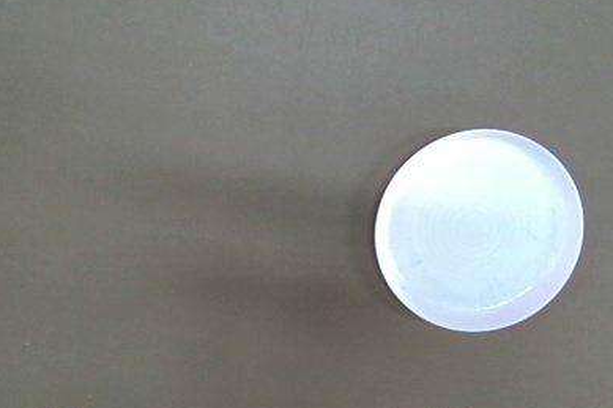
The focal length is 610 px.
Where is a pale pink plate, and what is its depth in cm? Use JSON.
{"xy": [478, 227], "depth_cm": 55.5}
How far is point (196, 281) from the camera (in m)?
0.57
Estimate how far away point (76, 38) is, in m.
0.53
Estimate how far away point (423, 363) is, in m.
0.59
